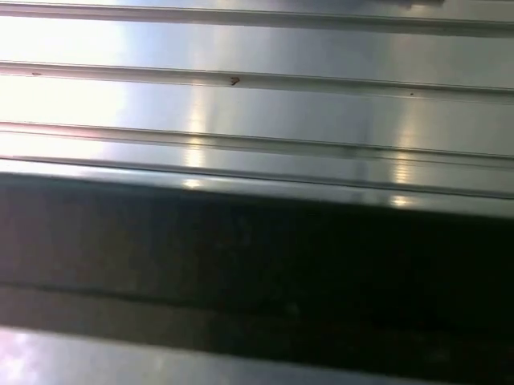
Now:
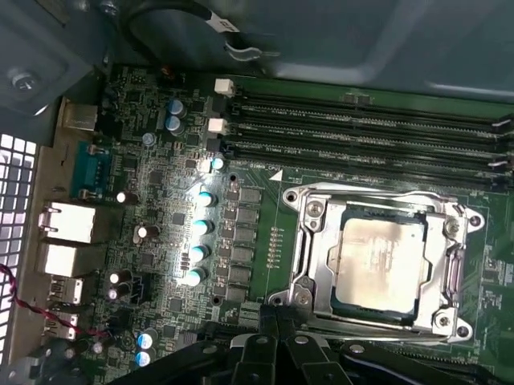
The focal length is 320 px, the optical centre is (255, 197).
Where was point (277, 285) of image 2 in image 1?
out of view
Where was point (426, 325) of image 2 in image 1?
out of view
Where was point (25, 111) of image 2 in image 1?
out of view
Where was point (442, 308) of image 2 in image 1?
out of view
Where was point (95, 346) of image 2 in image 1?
out of view
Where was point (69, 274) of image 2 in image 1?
out of view
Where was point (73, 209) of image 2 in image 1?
out of view
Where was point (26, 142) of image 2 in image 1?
out of view
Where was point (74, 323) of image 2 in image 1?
out of view
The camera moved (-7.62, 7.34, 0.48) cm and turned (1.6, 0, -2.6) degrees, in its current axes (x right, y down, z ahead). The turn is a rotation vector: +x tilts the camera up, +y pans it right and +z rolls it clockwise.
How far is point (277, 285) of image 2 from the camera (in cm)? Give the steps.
Match in image 1: out of view, so can't triangulate
Depth ≈ 16.9 cm
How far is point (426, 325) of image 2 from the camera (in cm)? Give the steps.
Match in image 1: out of view, so can't triangulate
Depth ≈ 15.7 cm
